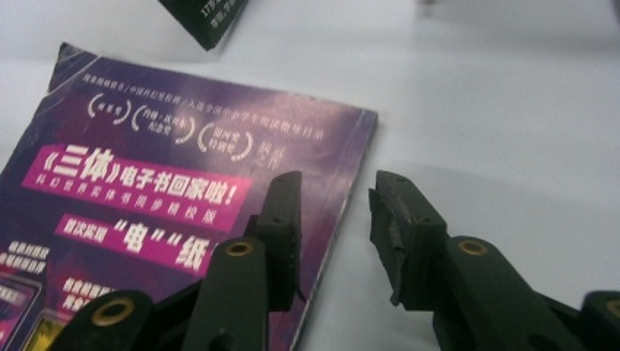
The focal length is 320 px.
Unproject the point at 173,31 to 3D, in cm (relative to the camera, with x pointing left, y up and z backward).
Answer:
(8.6, 9.1, -20.0)

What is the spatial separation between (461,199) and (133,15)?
237mm

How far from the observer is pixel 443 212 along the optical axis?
4.62 inches

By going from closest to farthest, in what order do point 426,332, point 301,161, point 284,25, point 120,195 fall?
point 426,332 < point 301,161 < point 120,195 < point 284,25

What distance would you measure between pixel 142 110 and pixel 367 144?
11.7cm

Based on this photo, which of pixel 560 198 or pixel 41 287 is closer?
pixel 560 198

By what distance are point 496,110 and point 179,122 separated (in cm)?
13.9

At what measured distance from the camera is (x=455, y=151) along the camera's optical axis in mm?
124

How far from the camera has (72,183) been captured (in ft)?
0.526

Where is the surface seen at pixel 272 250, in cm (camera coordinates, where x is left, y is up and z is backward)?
(0.9, -1.7, -7.3)

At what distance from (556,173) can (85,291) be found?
192mm

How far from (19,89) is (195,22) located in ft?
0.552

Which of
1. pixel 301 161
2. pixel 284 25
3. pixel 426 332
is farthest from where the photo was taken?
pixel 284 25

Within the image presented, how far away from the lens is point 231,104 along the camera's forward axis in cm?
14.7

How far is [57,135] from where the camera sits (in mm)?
174

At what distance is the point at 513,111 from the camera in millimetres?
121

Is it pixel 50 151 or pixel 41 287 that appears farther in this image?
pixel 50 151

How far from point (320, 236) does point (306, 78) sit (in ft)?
0.266

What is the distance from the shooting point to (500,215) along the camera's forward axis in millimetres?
112

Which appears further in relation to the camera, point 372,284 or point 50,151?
point 50,151

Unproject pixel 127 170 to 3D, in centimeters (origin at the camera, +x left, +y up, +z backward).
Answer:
(8.8, 0.3, -15.2)

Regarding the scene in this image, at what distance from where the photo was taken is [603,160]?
0.108 metres

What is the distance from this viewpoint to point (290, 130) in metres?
0.134
